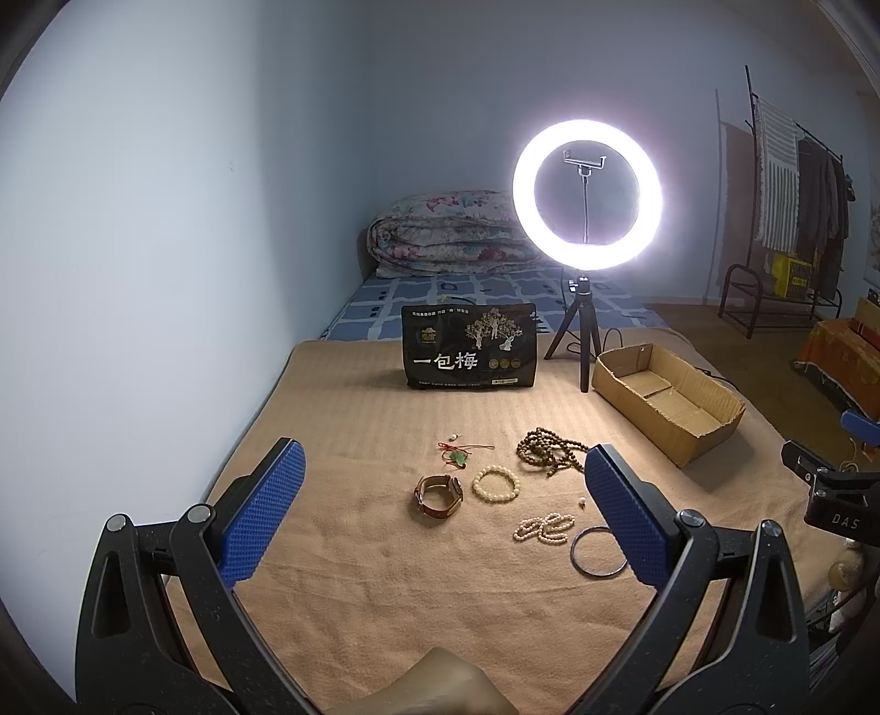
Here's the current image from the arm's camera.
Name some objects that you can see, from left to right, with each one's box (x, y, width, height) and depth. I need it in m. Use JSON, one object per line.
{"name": "black snack package", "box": [402, 303, 135, 85], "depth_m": 0.590}
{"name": "brown leather watch", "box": [414, 474, 49, 45], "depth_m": 0.395}
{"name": "ring light", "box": [513, 120, 149, 151], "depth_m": 0.534}
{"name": "pearl necklace", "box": [513, 513, 62, 31], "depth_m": 0.334}
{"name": "brown wooden bead necklace", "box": [516, 427, 72, 50], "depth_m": 0.455}
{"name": "cardboard box", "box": [592, 344, 153, 123], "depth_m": 0.473}

